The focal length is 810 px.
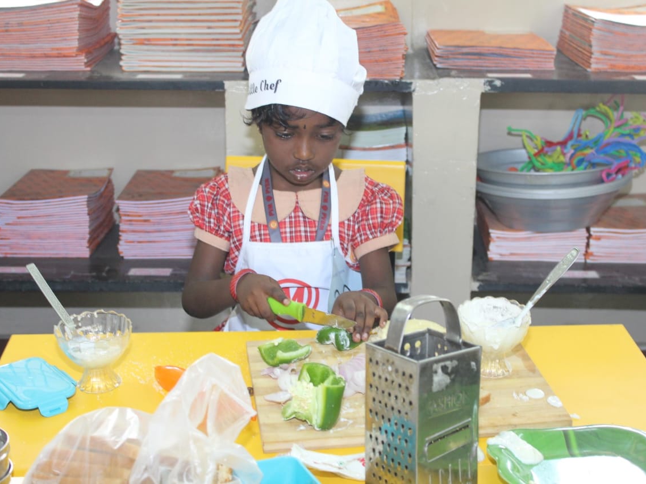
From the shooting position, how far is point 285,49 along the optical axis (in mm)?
1650

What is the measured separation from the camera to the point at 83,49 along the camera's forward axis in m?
2.29

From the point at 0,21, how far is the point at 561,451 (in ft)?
6.23

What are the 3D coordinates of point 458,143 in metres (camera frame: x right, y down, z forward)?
(0.37, -0.27, 2.22)

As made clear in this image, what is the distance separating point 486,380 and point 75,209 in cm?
157

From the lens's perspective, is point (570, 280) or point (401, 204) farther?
point (570, 280)

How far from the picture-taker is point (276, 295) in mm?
1477

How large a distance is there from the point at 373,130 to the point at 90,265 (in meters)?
0.94

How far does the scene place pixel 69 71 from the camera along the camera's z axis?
7.48 ft

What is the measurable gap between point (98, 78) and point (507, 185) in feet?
3.89

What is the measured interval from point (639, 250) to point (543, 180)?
0.41m

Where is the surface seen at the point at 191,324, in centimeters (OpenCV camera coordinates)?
(-47, 29, 286)

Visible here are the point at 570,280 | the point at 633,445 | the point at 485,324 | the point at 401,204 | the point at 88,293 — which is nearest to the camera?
the point at 633,445

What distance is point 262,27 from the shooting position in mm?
1691

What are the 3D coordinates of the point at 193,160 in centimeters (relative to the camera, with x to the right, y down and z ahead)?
(-44, -28, 274)

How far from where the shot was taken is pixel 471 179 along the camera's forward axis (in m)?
2.24

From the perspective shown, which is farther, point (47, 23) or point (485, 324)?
point (47, 23)

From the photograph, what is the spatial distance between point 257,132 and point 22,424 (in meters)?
1.21

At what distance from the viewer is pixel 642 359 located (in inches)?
55.2

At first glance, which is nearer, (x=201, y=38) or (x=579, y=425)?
(x=579, y=425)

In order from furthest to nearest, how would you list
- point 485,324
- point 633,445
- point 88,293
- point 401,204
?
1. point 88,293
2. point 401,204
3. point 485,324
4. point 633,445

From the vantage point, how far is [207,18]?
2.22 meters

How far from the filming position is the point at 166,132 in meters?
2.71
